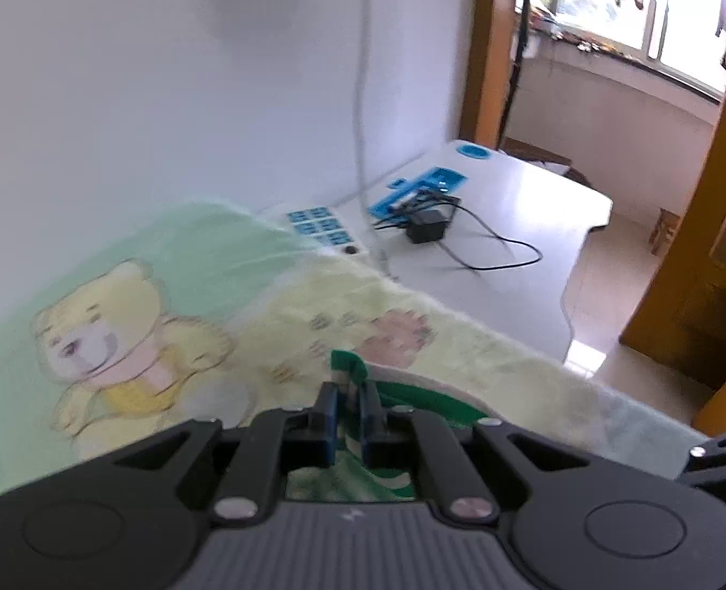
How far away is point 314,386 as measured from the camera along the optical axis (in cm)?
29.9

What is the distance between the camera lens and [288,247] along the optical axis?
425 mm

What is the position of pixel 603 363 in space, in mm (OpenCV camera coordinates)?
(962, 275, 1388)

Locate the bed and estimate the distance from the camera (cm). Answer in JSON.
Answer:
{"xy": [479, 344], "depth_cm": 33.3}

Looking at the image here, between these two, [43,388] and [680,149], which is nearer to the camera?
[43,388]

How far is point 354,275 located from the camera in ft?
1.29

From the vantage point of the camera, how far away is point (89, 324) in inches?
12.83

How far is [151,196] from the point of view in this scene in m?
0.43

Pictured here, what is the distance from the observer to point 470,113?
1147 millimetres

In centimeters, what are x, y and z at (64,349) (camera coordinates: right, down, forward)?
(-28.0, 5.3, 30.0)

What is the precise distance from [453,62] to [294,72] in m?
0.64

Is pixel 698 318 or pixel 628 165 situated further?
pixel 628 165

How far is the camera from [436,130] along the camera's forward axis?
1.05 metres

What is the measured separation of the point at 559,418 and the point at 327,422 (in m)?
0.25

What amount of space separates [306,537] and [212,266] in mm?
379

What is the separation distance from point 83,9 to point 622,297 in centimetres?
214.9

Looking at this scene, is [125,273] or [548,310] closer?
[125,273]

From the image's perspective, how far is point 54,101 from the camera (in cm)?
27.3
